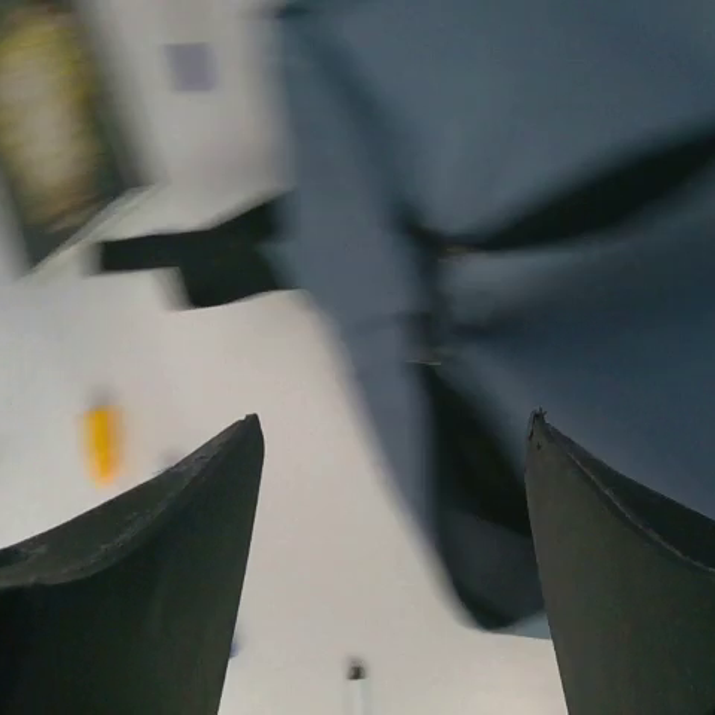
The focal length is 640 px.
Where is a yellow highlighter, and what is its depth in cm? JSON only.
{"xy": [102, 416], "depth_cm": 52.3}
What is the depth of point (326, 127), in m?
0.351
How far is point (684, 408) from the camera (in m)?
0.300
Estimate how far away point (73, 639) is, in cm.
6.2
